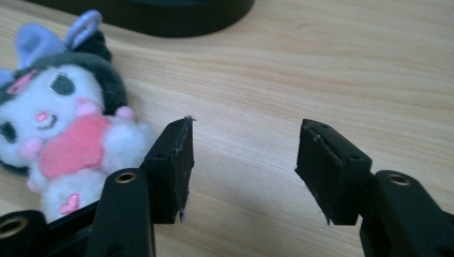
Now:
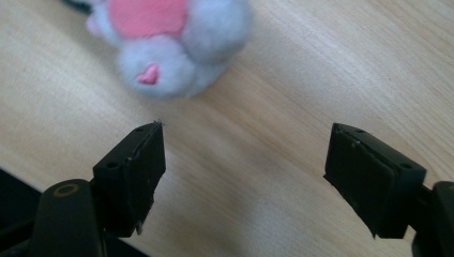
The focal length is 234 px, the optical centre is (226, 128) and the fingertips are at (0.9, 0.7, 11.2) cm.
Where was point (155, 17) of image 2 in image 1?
[76, 156]
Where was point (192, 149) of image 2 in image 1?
out of view
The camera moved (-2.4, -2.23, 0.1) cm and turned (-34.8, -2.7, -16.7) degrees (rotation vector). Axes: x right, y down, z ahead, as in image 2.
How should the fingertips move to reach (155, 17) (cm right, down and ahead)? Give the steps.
Same point in image 1: (76, 156)
Lens distortion: small
Corrected for the turn = (76, 156) rotated by (34.8, 2.7, 16.7) degrees = (86, -47)
Parallax in x = 86 - 155 = -69 px
Pixels from centre = 86 - 226 = -140 px
Depth = (focal length * move right - pixels from centre * move ahead) / parallax = (234 * (-2.4) - (-140) * 0.1) / (-69) = (-561.6 - (-14)) / (-69) = -547.6 / (-69) = 7.9 cm
Right of the camera = (x - centre x) * depth / focal length = (155 - 226) * 7.9 / 234 = -2.4 cm
Down from the camera = (y - centre y) * depth / focal length = (17 - 128) * 7.9 / 234 = -3.7 cm
Offset = (right, down, depth) - fingertips = (-2.4, -3.7, 7.9) - (0.9, 0.7, 11.2) = (-3.3, -4.4, -3.3) cm
Would the fingertips close on that exact spot? no
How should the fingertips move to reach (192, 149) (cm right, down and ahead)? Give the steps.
Same point in image 1: out of view, so can't triangulate
Depth by eye ≈ 12.8 cm
Right of the camera = (x - centre x) * depth / focal length = (192 - 226) * 12.8 / 234 = -1.9 cm
Down from the camera = (y - centre y) * depth / focal length = (149 - 128) * 12.8 / 234 = 1.1 cm
Offset = (right, down, depth) - fingertips = (-1.9, 1.1, 12.8) - (0.9, 0.7, 11.2) = (-2.8, 0.4, 1.6) cm
Would the fingertips close on that exact spot? maybe
